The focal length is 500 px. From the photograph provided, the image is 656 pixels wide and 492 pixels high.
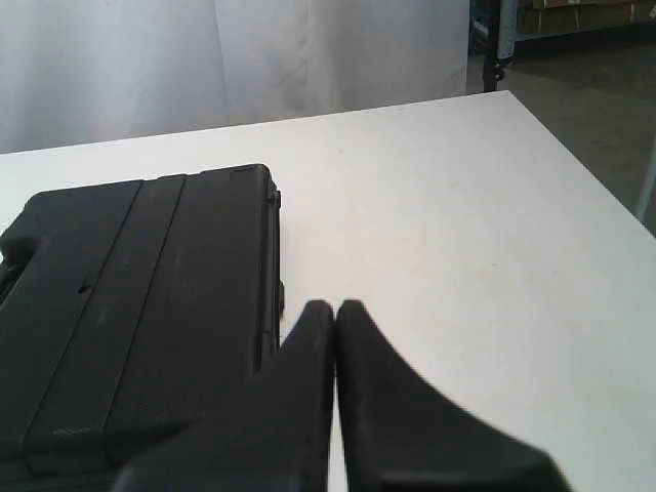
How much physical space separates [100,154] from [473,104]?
477mm

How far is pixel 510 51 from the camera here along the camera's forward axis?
8.993 feet

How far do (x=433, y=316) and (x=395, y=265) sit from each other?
0.202 feet

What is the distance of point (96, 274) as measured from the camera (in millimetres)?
347

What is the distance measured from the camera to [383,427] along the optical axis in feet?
0.211

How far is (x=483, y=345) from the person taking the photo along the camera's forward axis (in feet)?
1.096

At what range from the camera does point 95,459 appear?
24.6cm

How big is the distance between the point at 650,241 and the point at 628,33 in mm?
2992

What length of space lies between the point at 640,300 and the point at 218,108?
0.663 metres

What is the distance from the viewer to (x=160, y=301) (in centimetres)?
31.8

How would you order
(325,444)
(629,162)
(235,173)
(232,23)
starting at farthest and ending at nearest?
1. (629,162)
2. (232,23)
3. (235,173)
4. (325,444)

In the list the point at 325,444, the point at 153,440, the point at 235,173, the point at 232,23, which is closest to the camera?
the point at 325,444

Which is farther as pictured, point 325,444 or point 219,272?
point 219,272

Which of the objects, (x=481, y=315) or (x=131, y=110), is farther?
(x=131, y=110)

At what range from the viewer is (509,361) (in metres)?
0.322

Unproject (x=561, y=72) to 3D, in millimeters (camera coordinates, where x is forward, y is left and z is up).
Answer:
(2558, -1175, 768)

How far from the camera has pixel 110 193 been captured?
17.32 inches

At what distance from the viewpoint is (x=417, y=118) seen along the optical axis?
2.082 ft

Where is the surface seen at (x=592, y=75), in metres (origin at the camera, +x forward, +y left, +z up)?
(2.479, -1.293, 0.729)

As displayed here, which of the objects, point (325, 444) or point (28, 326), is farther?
point (28, 326)

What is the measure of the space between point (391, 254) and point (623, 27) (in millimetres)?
3051

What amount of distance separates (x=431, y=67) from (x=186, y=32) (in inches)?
15.59

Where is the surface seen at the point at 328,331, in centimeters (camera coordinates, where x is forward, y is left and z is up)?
(9.9, 0.0, -2.1)
